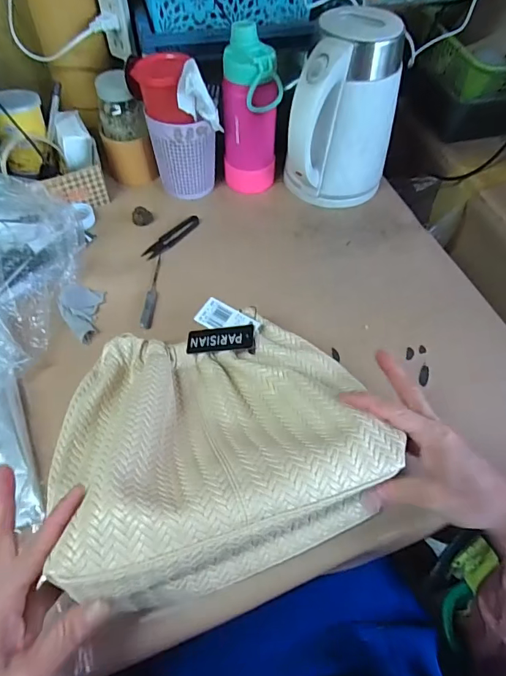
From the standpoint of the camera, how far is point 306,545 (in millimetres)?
357

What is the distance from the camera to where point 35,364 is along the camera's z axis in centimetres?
46.5

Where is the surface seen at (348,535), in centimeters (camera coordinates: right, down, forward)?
(9.3, 19.2, 41.1)

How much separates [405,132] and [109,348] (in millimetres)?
735

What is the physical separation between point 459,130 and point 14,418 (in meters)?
0.827

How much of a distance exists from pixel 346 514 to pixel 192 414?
164 mm

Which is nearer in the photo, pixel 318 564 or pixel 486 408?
pixel 318 564

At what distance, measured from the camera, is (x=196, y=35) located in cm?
56.7

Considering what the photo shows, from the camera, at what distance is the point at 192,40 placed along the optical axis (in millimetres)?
570

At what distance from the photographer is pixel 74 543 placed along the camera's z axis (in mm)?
267

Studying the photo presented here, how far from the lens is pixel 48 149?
60.2 cm

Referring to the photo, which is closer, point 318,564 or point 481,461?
point 481,461

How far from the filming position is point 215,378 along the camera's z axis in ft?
1.390

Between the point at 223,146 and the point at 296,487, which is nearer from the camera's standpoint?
the point at 296,487

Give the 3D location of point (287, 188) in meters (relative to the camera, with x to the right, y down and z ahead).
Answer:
(0.055, -0.235, 0.666)

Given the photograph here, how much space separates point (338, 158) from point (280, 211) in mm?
110

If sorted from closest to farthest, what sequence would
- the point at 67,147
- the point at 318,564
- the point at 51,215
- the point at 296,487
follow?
the point at 296,487 → the point at 318,564 → the point at 51,215 → the point at 67,147

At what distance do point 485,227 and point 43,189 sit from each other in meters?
0.669

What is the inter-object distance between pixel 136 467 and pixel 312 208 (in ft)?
1.552

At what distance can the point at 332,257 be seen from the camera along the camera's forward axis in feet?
1.902

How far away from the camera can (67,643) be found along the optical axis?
0.260m

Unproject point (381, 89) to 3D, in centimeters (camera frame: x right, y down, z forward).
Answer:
(16.2, -31.2, 53.1)

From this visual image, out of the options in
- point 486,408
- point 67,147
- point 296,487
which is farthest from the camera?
point 67,147
